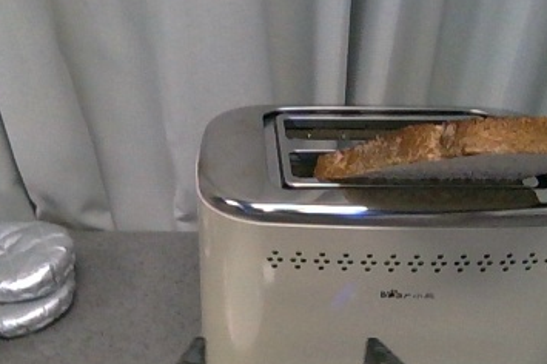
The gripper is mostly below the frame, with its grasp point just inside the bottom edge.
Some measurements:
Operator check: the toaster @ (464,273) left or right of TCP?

Right, judging by the image.

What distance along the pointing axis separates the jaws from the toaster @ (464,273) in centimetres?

Approximately 21.4cm.

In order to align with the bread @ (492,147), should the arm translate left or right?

Hmm, right.

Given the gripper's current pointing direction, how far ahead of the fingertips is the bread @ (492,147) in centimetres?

About 16.6cm.

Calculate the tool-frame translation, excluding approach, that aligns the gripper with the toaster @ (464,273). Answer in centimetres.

Move the gripper 13.2cm to the right and 13.7cm down.

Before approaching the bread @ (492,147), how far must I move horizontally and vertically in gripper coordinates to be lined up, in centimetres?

Aligning the claw with the bread @ (492,147) in the tool frame takes 10.7cm to the right and 3.6cm down.

